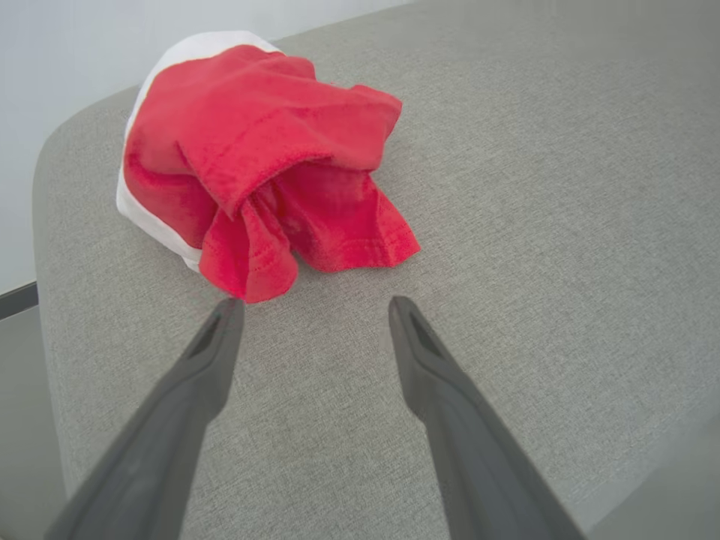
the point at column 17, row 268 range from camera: 545 mm
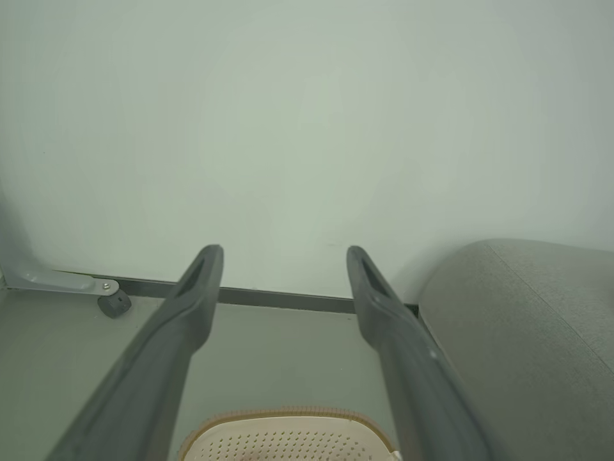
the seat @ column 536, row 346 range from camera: 491 mm
